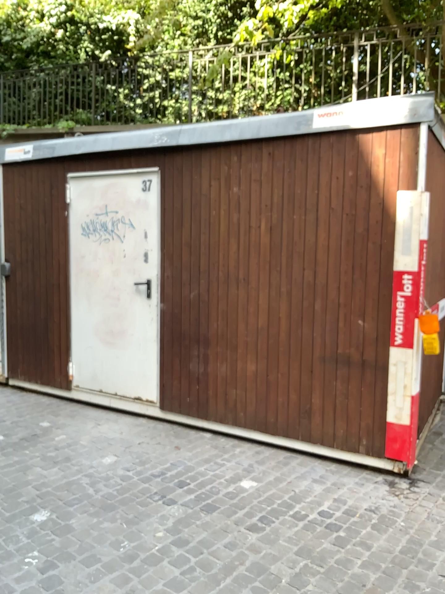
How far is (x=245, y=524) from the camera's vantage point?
8.95 ft

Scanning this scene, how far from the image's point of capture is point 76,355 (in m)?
4.78

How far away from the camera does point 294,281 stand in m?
3.61

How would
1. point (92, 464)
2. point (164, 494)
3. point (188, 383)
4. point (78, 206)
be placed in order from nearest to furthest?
point (164, 494)
point (92, 464)
point (188, 383)
point (78, 206)

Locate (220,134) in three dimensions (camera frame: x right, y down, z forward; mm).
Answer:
(-24, -1205, 3730)

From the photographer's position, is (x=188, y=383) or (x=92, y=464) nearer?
(x=92, y=464)

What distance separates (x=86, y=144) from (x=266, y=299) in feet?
7.13

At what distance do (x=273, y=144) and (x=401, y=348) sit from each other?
1.68 meters

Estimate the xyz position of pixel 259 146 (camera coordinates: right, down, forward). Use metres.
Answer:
(0.27, -1.10, 3.66)

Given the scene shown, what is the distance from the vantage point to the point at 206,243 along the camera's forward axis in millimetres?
3955

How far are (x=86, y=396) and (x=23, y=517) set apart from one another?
2004mm

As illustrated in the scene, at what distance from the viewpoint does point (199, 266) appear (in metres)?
4.00

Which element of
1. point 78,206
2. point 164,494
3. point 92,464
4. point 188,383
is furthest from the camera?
point 78,206

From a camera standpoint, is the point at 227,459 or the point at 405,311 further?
the point at 227,459

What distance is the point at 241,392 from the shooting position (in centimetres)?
390

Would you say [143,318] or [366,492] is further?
[143,318]

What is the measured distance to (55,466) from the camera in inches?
133

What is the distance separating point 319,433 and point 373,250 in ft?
4.49

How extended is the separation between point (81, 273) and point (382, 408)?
2923mm

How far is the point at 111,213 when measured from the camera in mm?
4430

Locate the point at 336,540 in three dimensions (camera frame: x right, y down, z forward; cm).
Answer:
(59, 128, 259)

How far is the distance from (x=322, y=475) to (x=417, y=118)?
2384 millimetres

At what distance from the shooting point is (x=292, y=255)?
3.60m
